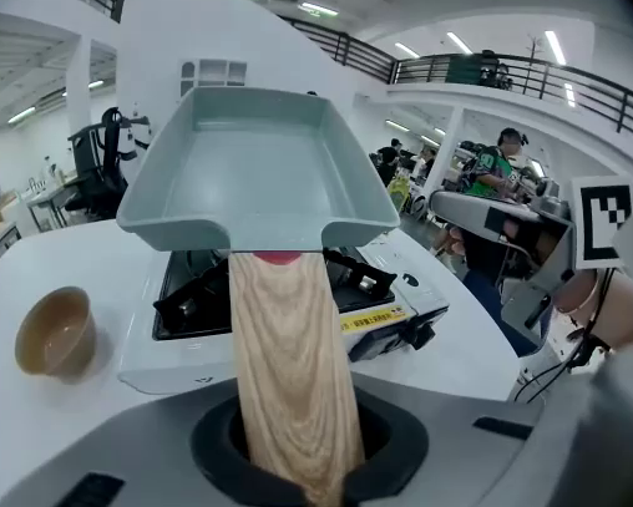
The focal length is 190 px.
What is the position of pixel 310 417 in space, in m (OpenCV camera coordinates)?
(-0.001, 0.061, 0.055)

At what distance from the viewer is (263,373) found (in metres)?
0.060

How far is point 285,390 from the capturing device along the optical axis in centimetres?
5.8

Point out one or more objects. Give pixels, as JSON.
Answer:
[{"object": "pan", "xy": [257, 170]}]

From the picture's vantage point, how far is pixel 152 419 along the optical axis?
65mm

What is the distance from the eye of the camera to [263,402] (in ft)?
0.179

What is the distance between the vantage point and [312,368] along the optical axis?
2.52 inches

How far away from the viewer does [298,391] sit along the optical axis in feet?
0.193

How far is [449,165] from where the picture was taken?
3.162 m

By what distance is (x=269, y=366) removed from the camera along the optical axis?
0.202ft
